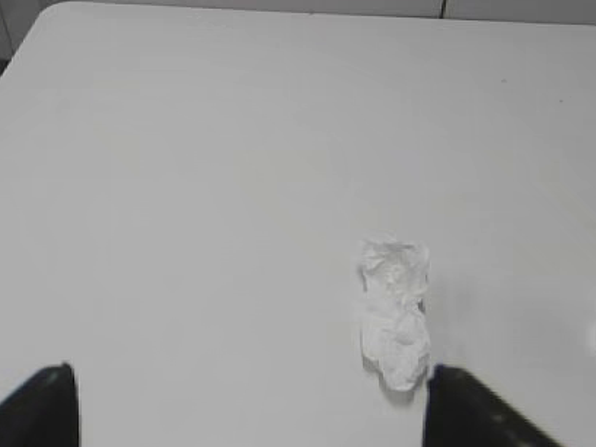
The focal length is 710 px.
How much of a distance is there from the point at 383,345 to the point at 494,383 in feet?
0.22

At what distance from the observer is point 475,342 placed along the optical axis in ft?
1.45

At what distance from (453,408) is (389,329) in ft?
1.05

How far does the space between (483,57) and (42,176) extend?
1.314ft

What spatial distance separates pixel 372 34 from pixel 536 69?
0.15 m

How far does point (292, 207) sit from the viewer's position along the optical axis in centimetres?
51.6

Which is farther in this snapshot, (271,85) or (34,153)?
(271,85)

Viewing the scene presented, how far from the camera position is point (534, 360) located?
1.425ft

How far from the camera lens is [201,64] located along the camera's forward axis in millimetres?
641

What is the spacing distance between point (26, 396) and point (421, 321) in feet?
1.14

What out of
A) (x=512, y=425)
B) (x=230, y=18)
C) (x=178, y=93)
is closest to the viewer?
(x=512, y=425)

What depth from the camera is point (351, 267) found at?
478 millimetres

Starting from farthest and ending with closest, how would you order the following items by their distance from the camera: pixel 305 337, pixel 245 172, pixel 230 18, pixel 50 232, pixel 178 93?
pixel 230 18 → pixel 178 93 → pixel 245 172 → pixel 50 232 → pixel 305 337

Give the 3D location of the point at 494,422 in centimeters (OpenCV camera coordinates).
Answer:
(2.6, 2.7, 9.8)

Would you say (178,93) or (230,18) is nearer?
(178,93)

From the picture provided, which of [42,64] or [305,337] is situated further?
[42,64]

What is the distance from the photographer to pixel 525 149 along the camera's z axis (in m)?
0.58

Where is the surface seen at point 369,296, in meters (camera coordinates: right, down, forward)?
(0.043, 0.045, 0.443)

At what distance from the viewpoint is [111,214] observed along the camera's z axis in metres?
0.50

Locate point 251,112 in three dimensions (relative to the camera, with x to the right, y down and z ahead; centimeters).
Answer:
(-3.9, -9.2, 59.4)

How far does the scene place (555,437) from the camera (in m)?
0.40

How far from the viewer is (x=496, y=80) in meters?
0.64

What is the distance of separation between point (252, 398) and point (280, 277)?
0.302ft
